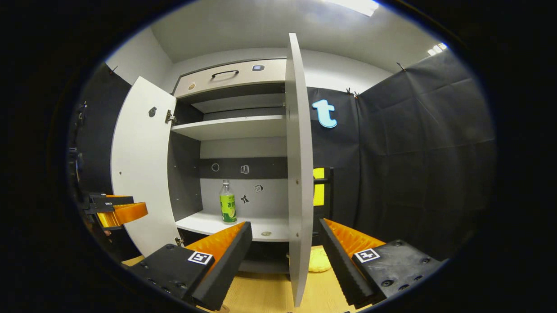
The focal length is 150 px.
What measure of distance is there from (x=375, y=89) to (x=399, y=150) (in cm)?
63.8

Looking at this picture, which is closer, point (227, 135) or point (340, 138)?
point (227, 135)

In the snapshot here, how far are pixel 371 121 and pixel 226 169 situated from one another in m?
1.12

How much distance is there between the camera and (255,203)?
2.162ft

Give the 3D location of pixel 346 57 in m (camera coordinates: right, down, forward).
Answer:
(0.935, -1.579, 1.391)

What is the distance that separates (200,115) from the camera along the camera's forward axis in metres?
0.69

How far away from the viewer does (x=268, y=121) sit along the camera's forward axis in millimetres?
489

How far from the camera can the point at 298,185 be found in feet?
0.60

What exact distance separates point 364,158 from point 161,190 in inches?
51.72

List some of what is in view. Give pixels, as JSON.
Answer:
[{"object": "yellow coaster", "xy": [318, 260]}]

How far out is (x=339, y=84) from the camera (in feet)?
4.08

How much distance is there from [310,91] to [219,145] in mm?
961

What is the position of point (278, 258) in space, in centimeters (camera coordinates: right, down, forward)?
(-0.5, 57.0, 53.9)

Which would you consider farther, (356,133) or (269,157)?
(356,133)

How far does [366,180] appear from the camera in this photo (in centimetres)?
98.4

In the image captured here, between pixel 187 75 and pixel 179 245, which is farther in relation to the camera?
pixel 187 75

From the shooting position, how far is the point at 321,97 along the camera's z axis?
3.747 ft

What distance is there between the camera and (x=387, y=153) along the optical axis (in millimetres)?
808
